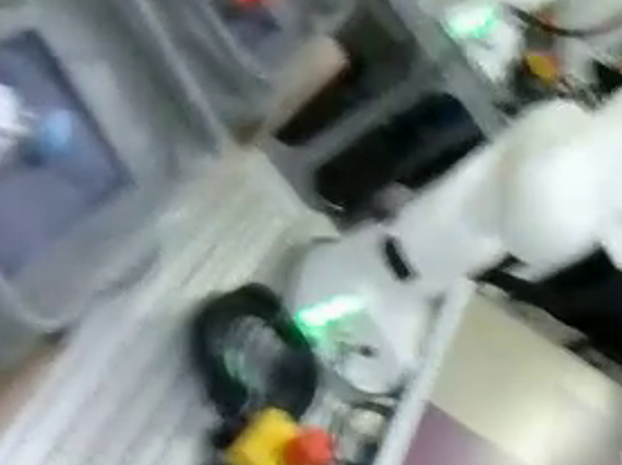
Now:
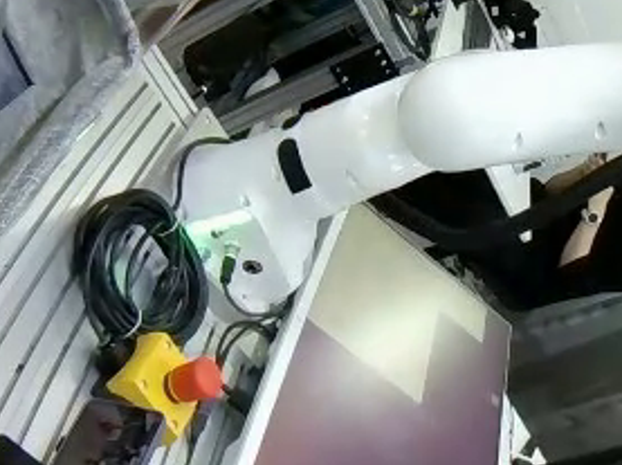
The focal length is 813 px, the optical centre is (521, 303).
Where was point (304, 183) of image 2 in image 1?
[410, 269]
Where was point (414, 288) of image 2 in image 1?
[530, 364]
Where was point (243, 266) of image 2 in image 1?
[358, 350]
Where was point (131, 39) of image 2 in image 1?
[217, 138]
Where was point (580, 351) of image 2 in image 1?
out of view
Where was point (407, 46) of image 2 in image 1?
hidden
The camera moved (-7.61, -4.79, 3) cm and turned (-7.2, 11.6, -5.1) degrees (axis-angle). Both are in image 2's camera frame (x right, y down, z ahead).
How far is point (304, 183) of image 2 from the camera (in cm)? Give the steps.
Same point in image 1: (410, 269)
Lens distortion: too large to triangulate
Depth by eye ≈ 81.6 cm
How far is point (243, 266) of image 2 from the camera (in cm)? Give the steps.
Same point in image 1: (358, 350)
Lens distortion: too large to triangulate
Depth by eye ≈ 86.8 cm
